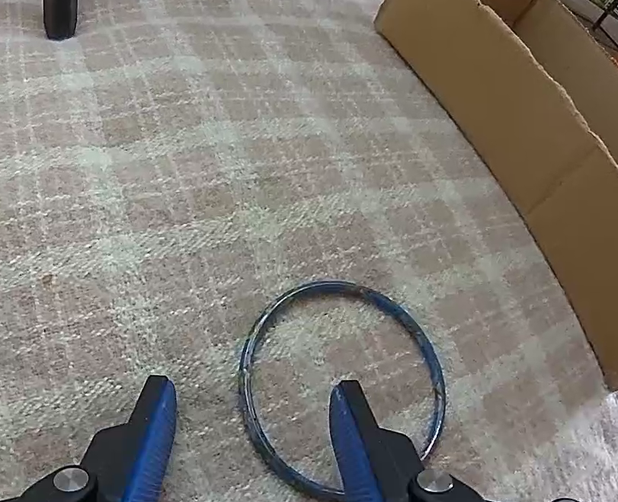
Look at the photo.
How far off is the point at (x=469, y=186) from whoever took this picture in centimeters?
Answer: About 21.6 centimeters
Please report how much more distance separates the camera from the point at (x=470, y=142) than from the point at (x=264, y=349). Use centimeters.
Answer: About 10.1 centimeters
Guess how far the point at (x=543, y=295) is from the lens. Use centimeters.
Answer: About 19.9 centimeters
